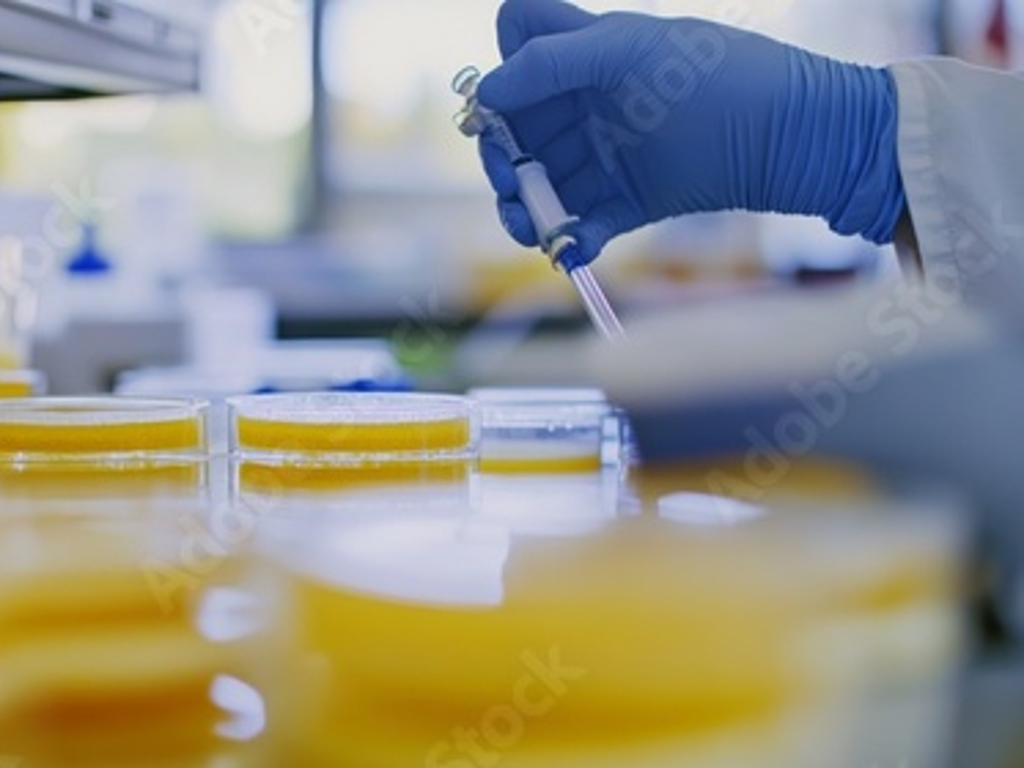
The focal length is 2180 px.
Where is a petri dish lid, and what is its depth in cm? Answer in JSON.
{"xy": [80, 426], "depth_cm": 79.1}
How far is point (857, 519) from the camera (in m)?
0.577
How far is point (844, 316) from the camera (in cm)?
60.4
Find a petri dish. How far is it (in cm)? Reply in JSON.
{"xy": [83, 448], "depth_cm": 78.8}
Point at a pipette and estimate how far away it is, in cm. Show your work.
Pixel: (539, 204)
Edges: (459, 72), (621, 338)
Apparent span = √((621 - 459)² + (338 - 72)²) = 311 px
True span ≈ 14.0 cm
Depth = focal length · true span / apparent span = 2180 · 14.0 / 311 = 98.1 cm
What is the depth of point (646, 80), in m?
1.033
